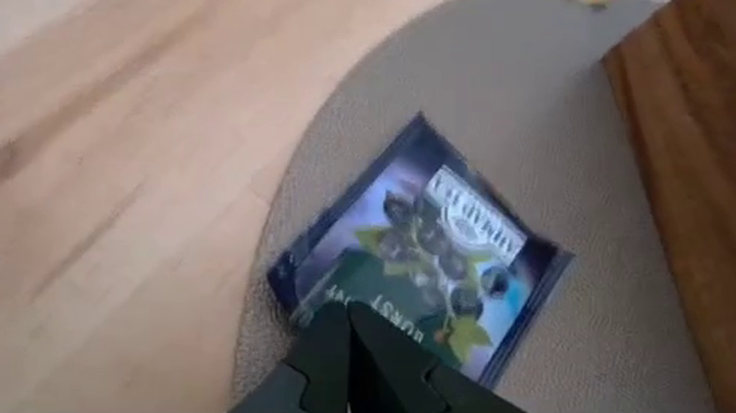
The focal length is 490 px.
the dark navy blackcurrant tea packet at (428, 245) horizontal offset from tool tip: right 0.02 m
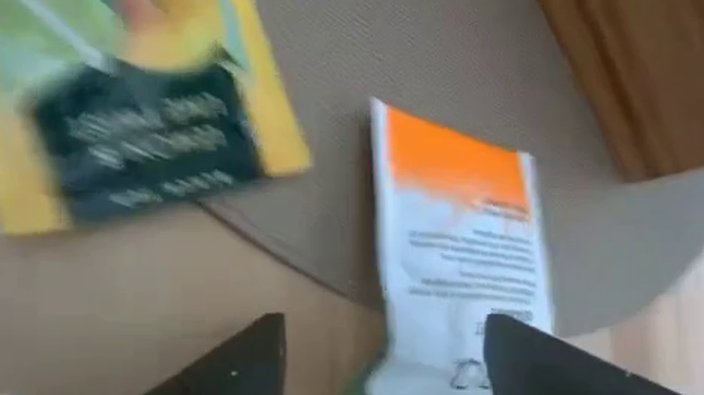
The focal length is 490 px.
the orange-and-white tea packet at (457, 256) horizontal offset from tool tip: right 0.02 m
